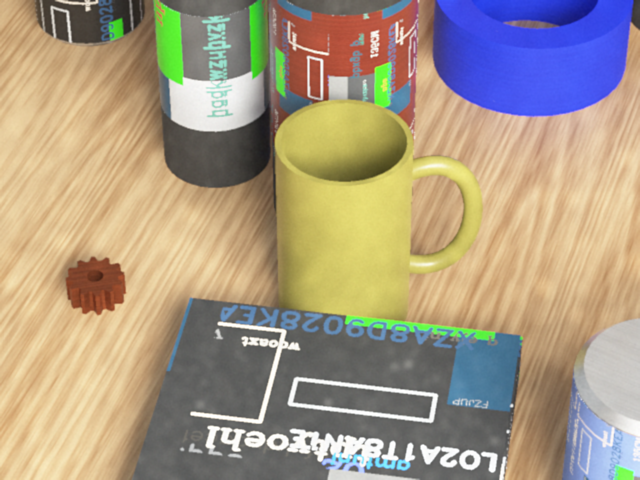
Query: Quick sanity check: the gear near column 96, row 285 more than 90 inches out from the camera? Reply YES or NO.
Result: NO.
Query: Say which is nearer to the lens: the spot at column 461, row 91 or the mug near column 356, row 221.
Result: mug near column 356, row 221
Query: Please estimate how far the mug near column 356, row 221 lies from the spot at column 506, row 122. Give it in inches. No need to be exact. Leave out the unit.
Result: 9
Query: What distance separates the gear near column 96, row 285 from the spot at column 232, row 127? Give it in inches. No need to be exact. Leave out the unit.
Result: 5
